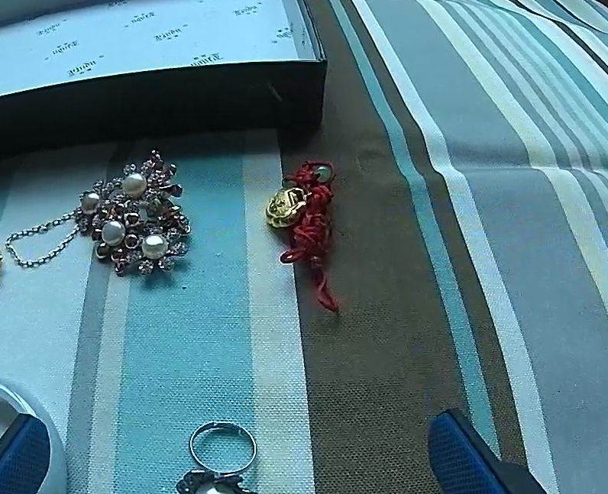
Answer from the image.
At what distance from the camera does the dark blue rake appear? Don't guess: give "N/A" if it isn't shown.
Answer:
N/A
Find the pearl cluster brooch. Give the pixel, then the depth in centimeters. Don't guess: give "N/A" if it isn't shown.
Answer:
(x=135, y=227), 16.4 centimetres
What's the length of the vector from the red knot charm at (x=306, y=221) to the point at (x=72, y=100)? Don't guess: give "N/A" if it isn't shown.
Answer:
It's about 11.8 centimetres.
